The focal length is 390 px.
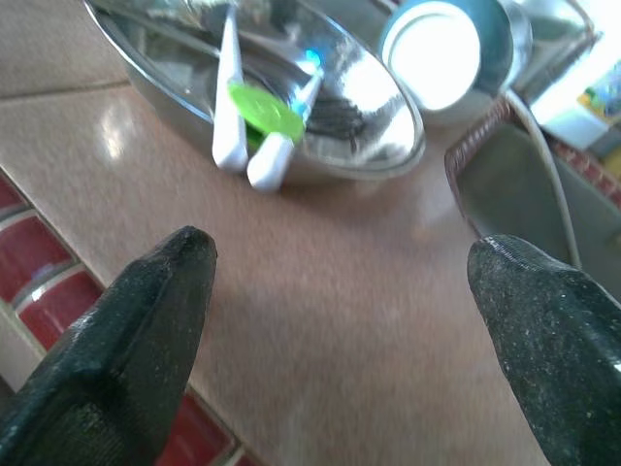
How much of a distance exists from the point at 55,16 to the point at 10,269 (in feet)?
0.362

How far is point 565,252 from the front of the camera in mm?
457

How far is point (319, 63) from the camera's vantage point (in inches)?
7.85

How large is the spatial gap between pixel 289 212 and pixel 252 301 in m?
0.042

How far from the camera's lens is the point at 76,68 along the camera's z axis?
13.8 centimetres

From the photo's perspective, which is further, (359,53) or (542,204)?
(542,204)

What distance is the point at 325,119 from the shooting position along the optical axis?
7.63 inches

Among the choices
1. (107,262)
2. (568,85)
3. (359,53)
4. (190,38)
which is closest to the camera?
(107,262)

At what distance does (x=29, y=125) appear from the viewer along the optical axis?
0.375 ft

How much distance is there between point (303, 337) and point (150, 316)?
60 millimetres

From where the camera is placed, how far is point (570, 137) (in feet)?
1.378

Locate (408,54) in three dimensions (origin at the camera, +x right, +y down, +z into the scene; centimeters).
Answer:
(5.6, -10.1, 22.6)

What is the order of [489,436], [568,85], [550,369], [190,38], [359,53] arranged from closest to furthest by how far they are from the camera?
1. [550,369]
2. [489,436]
3. [190,38]
4. [359,53]
5. [568,85]

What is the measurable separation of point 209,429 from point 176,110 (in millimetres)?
89

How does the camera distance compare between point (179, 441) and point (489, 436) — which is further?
point (489, 436)

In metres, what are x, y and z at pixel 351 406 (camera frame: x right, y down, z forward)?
(0.011, 0.049, 0.108)

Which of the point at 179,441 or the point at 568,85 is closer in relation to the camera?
the point at 179,441

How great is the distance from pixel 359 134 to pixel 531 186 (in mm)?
336

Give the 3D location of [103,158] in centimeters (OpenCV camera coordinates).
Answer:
(-6.4, -2.2, 12.0)

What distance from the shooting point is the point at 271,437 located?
0.093 m

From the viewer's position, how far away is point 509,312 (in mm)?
81

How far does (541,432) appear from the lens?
0.070 metres

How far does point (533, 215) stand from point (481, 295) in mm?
426
